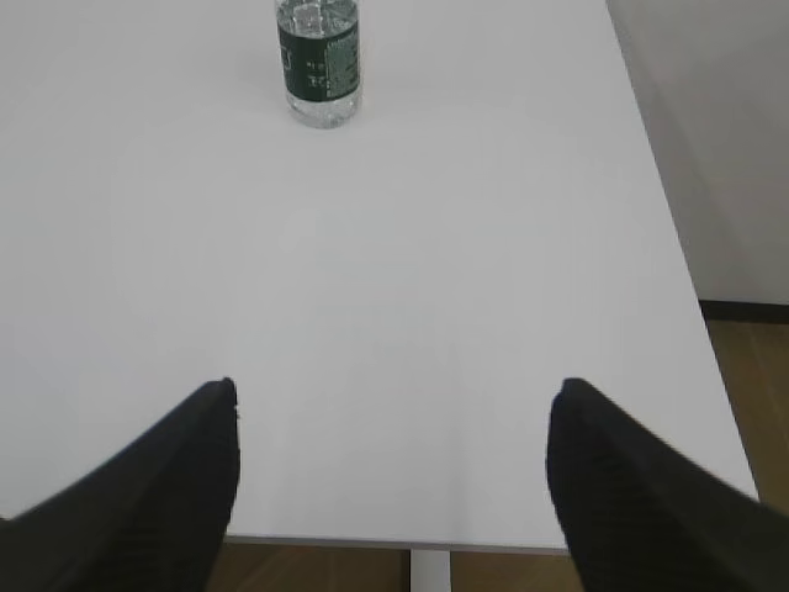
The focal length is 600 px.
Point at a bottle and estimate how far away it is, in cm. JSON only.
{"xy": [318, 63], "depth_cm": 45.4}
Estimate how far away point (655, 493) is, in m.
0.085
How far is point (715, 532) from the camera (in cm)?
7.7
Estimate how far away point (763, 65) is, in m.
0.755
